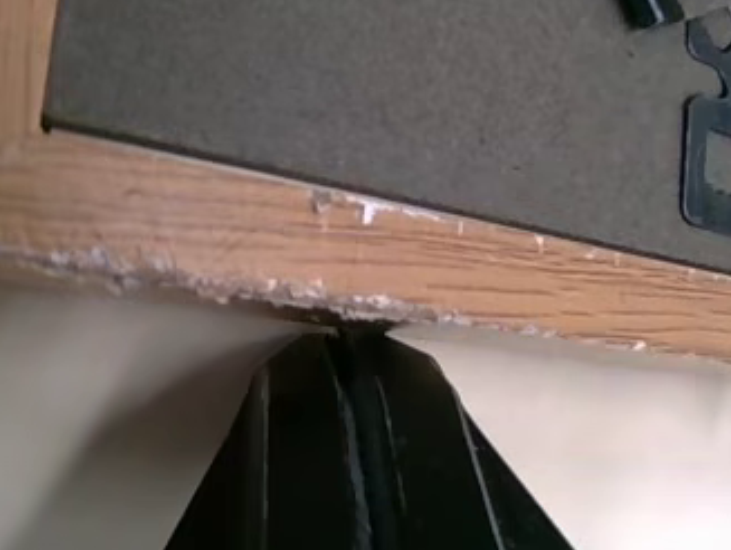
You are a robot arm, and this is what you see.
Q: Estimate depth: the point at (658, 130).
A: around 10.5 centimetres
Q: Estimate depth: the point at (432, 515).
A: around 6.6 centimetres
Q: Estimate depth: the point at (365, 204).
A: around 7.2 centimetres
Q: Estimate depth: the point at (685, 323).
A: around 9.6 centimetres
